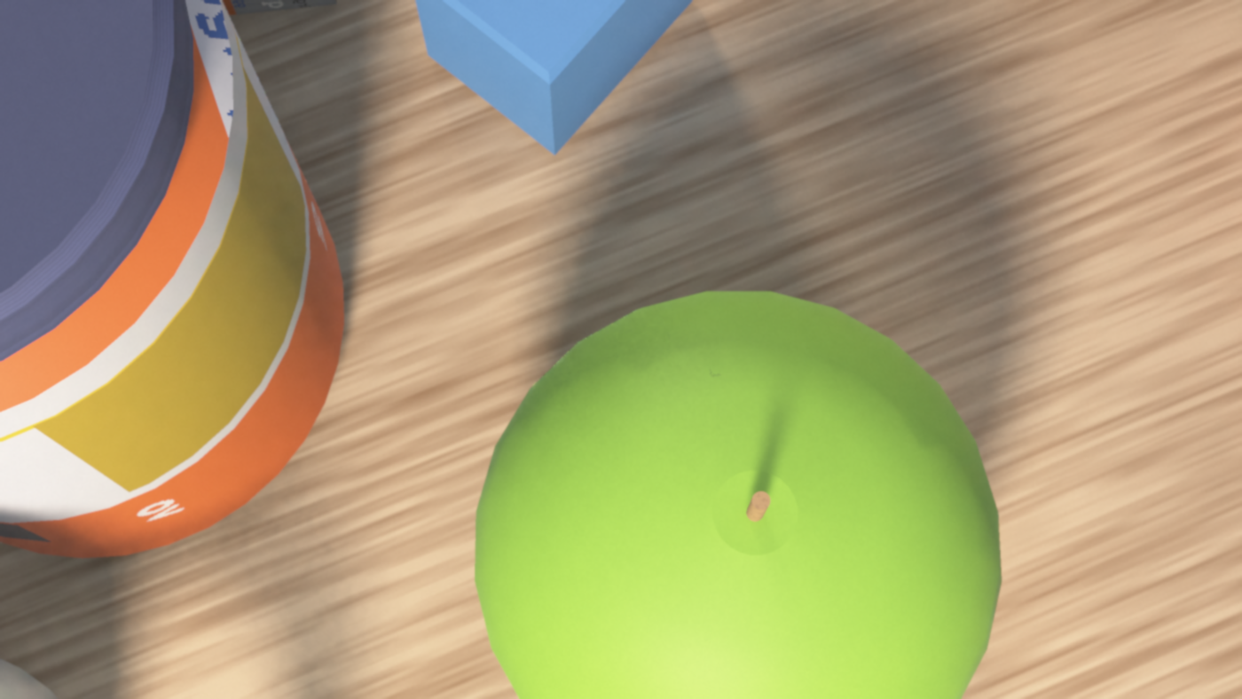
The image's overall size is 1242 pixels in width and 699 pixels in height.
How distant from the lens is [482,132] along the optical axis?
0.352 metres

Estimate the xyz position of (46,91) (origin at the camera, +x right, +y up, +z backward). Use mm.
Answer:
(-67, 30, -214)

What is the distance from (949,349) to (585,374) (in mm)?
94

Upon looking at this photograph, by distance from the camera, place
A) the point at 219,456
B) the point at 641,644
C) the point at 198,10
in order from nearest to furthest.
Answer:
the point at 198,10 → the point at 641,644 → the point at 219,456

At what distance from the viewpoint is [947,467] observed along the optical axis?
0.887ft

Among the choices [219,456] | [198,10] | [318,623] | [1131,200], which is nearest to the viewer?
[198,10]

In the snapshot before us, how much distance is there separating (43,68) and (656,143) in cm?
15.6

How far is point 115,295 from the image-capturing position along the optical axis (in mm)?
226

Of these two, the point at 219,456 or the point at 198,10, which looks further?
the point at 219,456

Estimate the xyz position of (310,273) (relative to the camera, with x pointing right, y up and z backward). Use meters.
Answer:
(-0.050, 0.012, -0.299)

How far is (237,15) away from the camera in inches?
14.08

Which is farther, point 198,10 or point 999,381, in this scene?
point 999,381

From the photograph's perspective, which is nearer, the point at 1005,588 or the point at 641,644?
the point at 641,644

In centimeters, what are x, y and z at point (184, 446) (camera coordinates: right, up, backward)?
(-6.6, -1.5, -27.8)

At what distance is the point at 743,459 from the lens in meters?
0.259

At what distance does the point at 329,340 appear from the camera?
0.323m

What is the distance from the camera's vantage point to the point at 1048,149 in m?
0.352

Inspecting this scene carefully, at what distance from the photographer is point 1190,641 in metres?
0.330

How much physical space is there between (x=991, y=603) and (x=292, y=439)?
12.4 centimetres

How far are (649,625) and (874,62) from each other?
0.144 meters

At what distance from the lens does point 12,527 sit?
0.291 meters

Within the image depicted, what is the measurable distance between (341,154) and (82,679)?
0.107 metres

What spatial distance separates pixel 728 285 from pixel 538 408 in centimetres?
7.6
